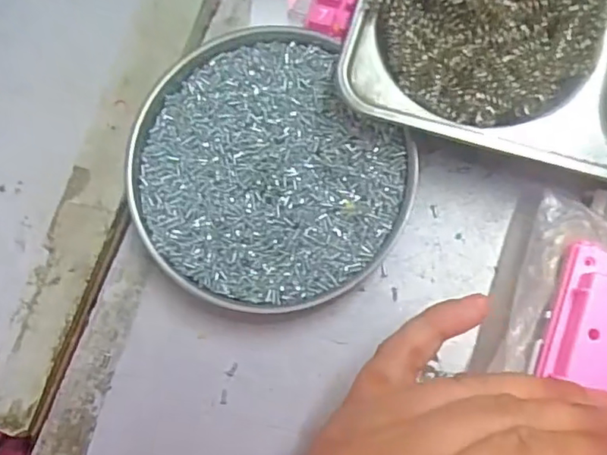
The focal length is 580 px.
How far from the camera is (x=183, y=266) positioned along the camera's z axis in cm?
27.5

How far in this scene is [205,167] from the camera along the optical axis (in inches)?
11.37

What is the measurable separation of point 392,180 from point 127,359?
159 millimetres

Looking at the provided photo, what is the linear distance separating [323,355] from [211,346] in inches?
2.21

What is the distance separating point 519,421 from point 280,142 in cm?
17.3

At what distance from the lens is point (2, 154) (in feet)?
0.997

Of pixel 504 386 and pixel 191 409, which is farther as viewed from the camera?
pixel 191 409

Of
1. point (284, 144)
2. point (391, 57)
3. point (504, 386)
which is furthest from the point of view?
point (284, 144)

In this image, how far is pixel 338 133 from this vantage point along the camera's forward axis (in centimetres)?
28.3

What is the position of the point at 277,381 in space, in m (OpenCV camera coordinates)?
(-0.013, 0.075, 0.286)

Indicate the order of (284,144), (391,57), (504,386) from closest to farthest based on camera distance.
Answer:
(504,386) < (391,57) < (284,144)

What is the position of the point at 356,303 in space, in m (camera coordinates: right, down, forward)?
(0.026, 0.038, 0.287)

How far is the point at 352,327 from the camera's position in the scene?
0.286 meters

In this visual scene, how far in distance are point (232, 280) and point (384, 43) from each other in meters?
0.130

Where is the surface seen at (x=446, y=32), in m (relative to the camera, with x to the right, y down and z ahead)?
(0.064, -0.087, 0.259)

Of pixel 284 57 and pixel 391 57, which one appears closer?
pixel 391 57

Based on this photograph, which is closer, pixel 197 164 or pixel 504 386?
pixel 504 386

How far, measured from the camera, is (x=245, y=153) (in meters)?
0.289

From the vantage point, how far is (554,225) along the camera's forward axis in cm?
25.1

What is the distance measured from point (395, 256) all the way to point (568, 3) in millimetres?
137

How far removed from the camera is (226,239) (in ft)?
0.921

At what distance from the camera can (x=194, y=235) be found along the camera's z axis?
279 mm

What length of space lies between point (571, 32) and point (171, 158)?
192 millimetres
